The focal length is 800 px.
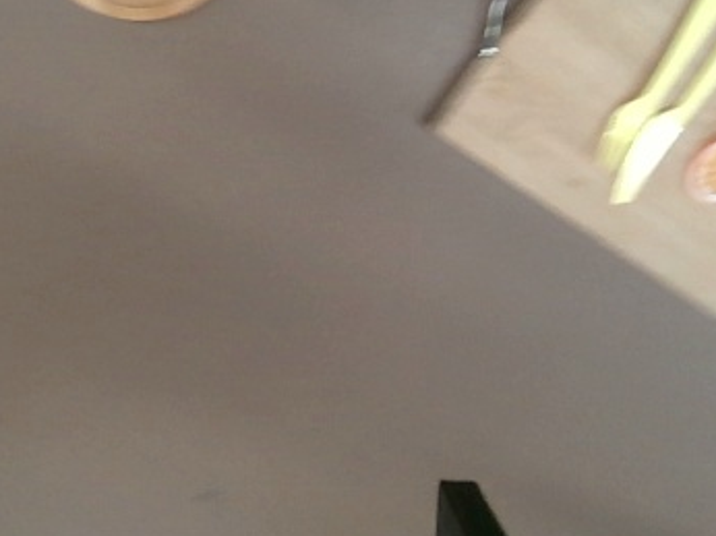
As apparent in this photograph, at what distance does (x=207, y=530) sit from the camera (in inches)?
27.77

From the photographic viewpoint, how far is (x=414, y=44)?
22.01 inches

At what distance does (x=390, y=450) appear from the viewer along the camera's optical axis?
0.72 meters

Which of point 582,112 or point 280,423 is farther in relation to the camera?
point 280,423

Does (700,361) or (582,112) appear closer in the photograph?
(582,112)

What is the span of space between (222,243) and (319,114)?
11.8 centimetres

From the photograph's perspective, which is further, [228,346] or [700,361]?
[700,361]

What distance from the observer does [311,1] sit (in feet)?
1.72

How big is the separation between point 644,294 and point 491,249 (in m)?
0.15

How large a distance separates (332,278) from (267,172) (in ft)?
0.34

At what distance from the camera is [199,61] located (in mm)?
522

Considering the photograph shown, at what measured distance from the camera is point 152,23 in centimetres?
50.2

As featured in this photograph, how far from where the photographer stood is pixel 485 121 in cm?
58.3

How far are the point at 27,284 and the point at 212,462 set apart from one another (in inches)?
8.75

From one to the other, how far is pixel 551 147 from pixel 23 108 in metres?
0.38

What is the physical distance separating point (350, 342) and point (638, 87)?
11.31 inches

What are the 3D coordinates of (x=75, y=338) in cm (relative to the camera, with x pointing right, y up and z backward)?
(-21.4, -5.4, -58.8)

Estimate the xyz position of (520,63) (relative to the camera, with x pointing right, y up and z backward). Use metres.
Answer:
(0.111, 0.143, -0.570)

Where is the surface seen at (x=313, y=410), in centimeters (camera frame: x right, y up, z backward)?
(-3.9, -11.9, -67.7)

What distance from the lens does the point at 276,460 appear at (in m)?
0.69

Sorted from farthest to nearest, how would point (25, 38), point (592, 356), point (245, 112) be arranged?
point (592, 356), point (245, 112), point (25, 38)

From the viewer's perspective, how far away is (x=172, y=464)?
2.179 ft

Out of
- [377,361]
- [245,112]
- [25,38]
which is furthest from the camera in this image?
[377,361]
